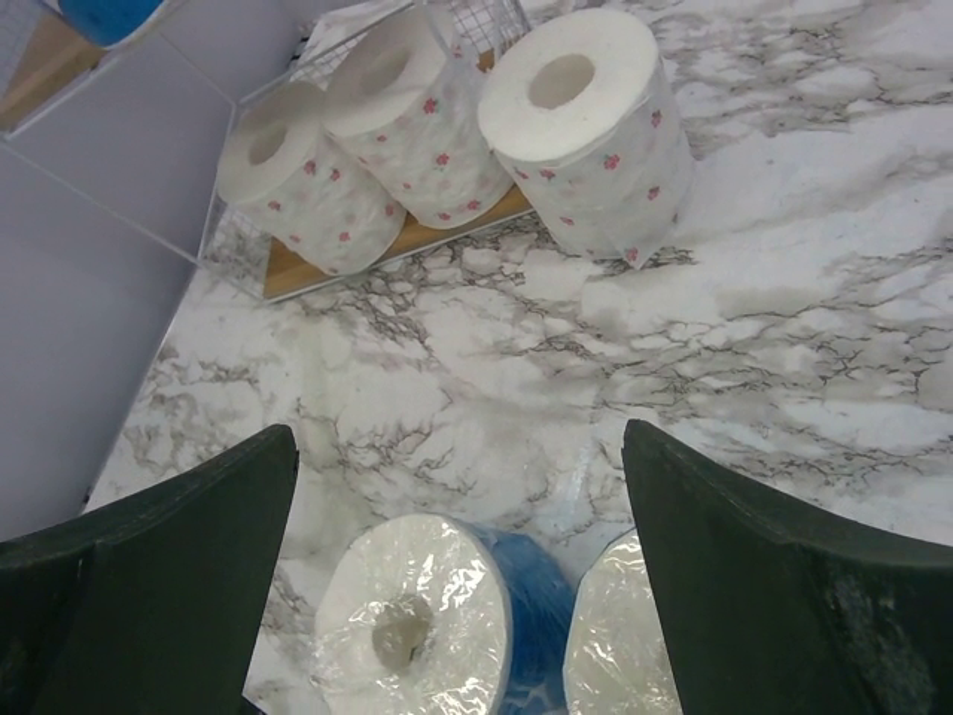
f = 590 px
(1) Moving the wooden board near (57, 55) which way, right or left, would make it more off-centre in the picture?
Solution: left
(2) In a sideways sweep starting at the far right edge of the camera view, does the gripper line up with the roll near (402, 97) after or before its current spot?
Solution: after
